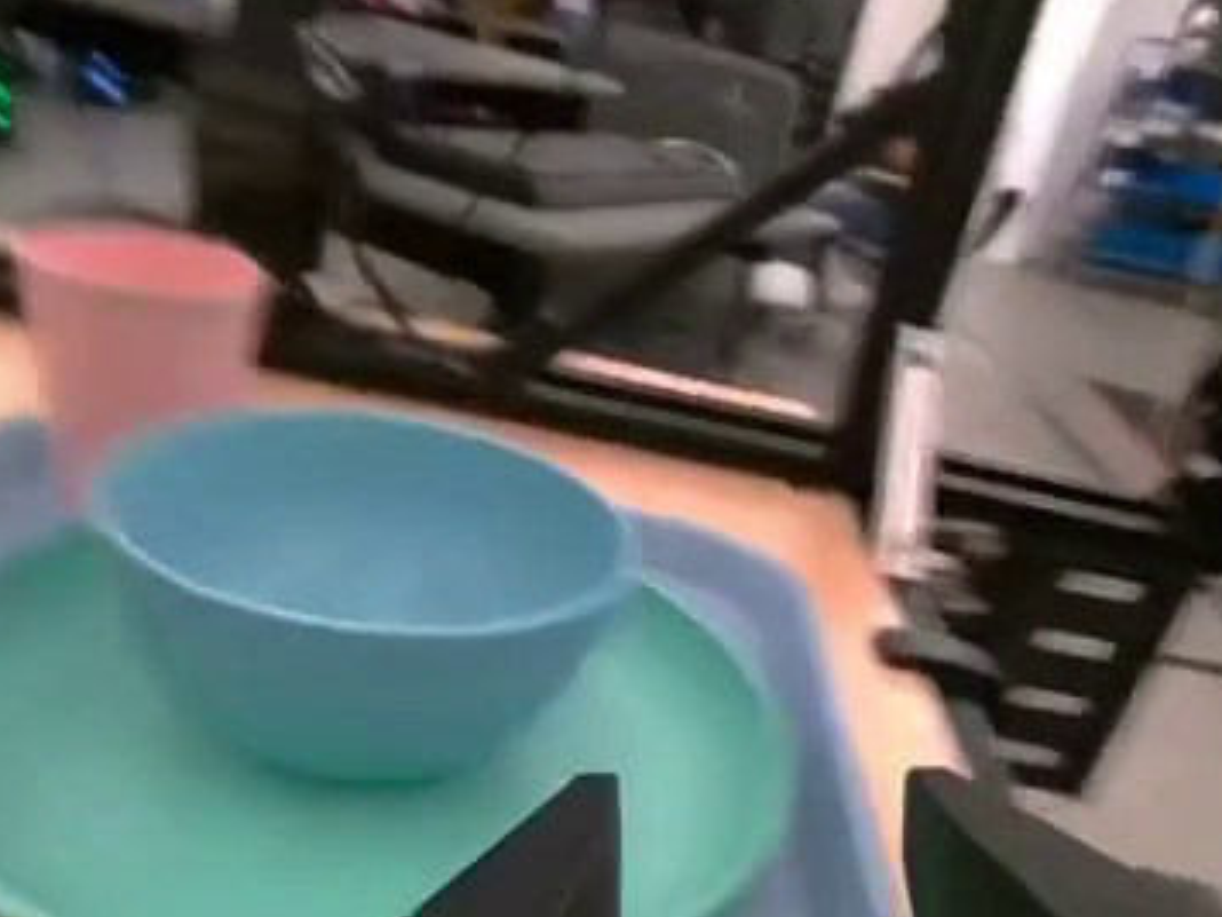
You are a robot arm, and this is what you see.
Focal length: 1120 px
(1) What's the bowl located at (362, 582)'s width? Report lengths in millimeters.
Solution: About 125 millimeters
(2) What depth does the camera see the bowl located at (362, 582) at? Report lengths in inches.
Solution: About 14.8 inches
